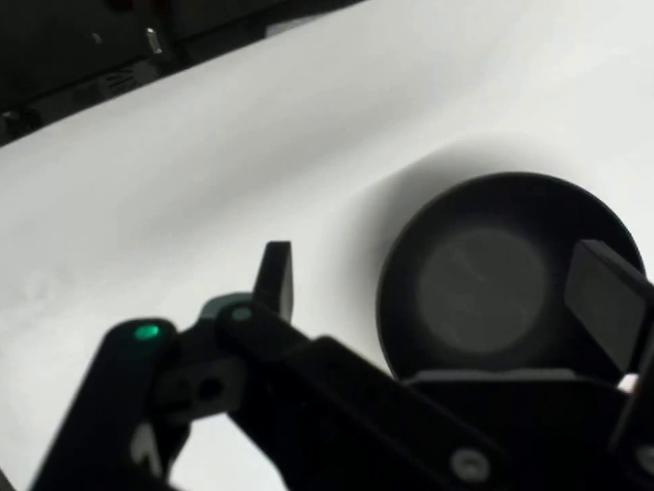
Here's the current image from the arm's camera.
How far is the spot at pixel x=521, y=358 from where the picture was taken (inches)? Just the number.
15.0
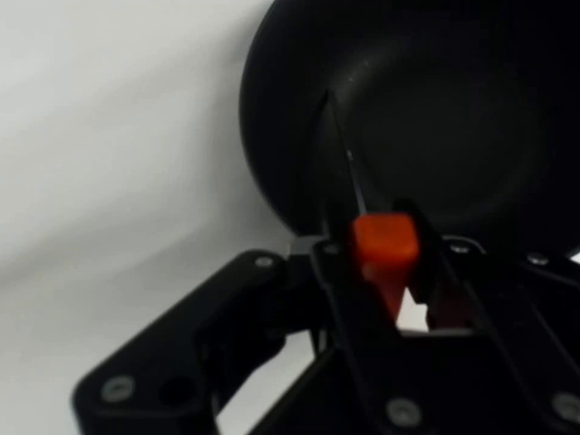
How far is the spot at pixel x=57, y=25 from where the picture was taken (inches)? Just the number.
10.9
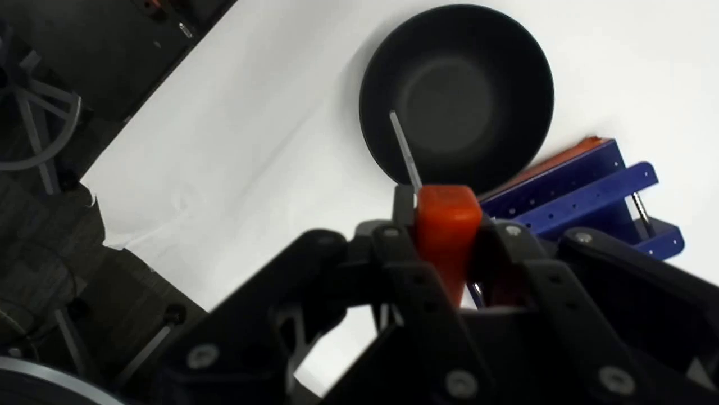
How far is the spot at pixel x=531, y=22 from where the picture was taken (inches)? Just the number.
17.2
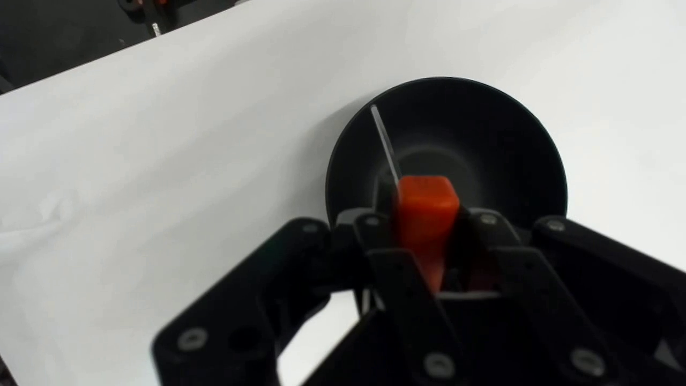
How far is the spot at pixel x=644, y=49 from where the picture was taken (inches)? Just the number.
15.5
